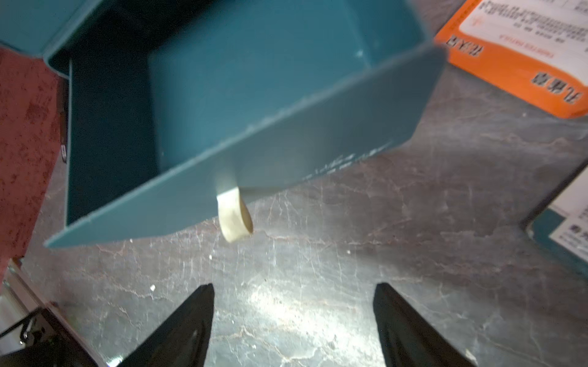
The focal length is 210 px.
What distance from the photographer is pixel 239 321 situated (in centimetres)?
21.0

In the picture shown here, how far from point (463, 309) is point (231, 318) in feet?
0.66

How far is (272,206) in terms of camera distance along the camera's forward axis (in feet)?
0.71

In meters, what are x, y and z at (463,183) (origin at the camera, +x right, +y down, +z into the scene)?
(0.131, 0.002, 0.156)

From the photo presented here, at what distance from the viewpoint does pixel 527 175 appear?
142mm

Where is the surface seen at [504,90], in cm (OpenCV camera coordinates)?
(16.2, -6.3, 15.6)

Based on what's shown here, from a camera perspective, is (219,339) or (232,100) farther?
(219,339)

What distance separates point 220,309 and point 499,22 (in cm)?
34.8

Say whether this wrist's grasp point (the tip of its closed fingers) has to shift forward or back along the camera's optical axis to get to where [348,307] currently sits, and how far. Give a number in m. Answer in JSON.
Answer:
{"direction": "forward", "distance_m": 0.077}

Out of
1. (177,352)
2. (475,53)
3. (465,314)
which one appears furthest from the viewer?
(475,53)

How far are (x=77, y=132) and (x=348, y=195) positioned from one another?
0.658 ft

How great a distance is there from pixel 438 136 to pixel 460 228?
69 millimetres

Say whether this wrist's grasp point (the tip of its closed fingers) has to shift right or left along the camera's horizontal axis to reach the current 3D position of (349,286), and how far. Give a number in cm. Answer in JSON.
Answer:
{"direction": "right", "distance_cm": 4.9}

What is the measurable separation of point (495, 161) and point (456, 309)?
0.10 metres

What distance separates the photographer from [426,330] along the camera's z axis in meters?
0.07

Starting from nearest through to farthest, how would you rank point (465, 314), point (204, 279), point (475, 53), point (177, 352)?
1. point (177, 352)
2. point (465, 314)
3. point (475, 53)
4. point (204, 279)

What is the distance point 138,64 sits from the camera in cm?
17.2

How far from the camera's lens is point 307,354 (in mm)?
179

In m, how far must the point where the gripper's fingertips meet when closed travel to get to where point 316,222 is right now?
0.10

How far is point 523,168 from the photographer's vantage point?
14.4cm

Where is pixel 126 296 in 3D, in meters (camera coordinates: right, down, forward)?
(-0.227, 0.151, 0.285)

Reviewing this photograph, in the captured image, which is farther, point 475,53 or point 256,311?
point 256,311

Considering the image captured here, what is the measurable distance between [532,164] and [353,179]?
0.12m

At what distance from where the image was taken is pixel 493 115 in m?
0.16

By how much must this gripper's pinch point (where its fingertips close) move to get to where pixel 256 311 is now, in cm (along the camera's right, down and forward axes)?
(-3.4, 7.1, 11.0)

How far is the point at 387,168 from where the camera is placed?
17.9cm

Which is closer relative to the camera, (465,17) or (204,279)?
(465,17)
